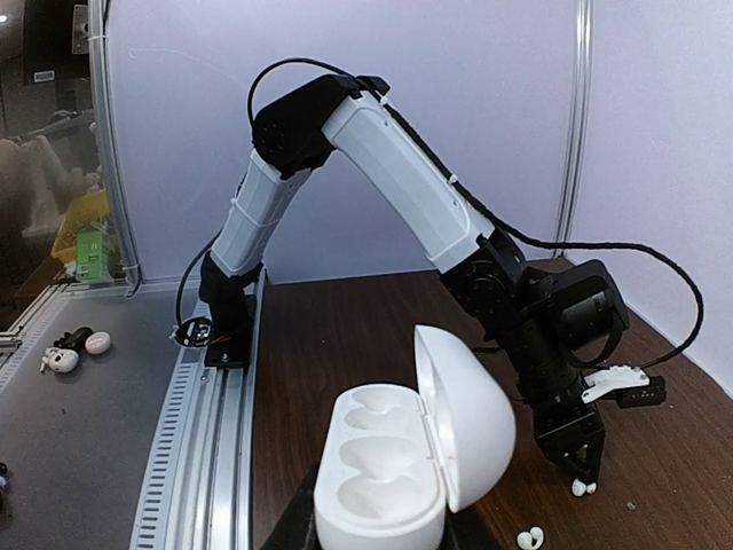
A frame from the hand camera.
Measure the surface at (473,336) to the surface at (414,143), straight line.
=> 37.2 centimetres
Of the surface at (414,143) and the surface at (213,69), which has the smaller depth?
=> the surface at (414,143)
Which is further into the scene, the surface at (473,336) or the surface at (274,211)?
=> the surface at (473,336)
